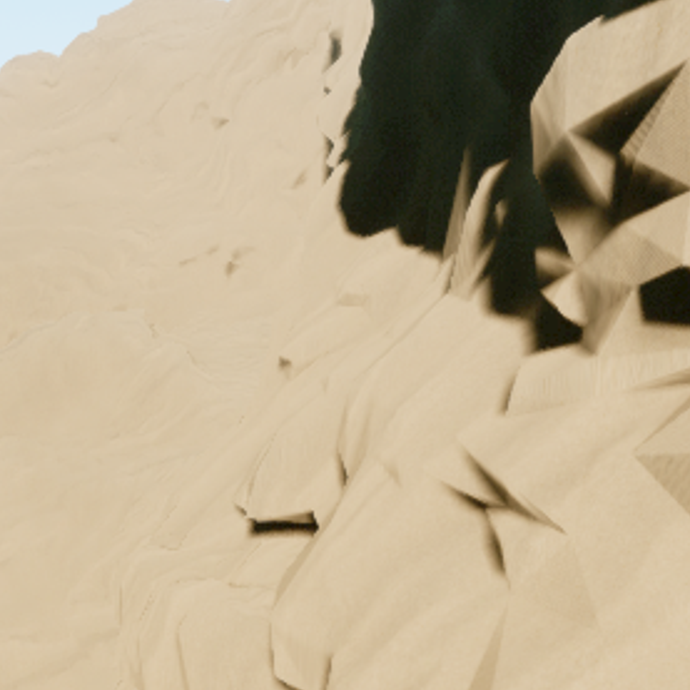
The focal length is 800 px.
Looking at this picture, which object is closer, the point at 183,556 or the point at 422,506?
the point at 422,506

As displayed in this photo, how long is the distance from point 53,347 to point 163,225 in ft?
36.4

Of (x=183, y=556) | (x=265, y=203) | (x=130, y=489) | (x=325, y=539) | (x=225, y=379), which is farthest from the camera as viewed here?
(x=265, y=203)

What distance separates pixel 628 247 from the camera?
5.75 m

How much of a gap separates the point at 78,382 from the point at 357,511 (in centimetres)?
2160

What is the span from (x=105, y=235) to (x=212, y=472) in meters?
25.3

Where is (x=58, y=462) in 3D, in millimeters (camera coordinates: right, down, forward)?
(-9430, 3835, 24979)

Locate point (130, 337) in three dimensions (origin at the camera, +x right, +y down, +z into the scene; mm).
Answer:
(-7507, -271, 26755)

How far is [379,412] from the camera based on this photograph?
26.8ft

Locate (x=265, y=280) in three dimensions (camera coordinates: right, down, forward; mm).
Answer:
(-3763, -2942, 35600)

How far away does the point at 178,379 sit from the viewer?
25.6 metres

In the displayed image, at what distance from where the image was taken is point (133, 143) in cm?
3748

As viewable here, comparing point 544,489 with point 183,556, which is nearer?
point 544,489

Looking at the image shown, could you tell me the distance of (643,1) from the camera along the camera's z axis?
5.14 meters

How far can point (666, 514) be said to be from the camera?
17.2 feet

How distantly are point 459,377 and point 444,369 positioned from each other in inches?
9.5

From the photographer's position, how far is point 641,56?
5138mm

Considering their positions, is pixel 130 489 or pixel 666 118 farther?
pixel 130 489

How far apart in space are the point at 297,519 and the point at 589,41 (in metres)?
6.15

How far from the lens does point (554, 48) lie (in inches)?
298

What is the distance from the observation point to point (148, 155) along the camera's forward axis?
37.2 meters

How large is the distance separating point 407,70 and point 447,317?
4.94m

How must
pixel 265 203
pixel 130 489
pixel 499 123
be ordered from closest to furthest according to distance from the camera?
pixel 499 123 → pixel 130 489 → pixel 265 203
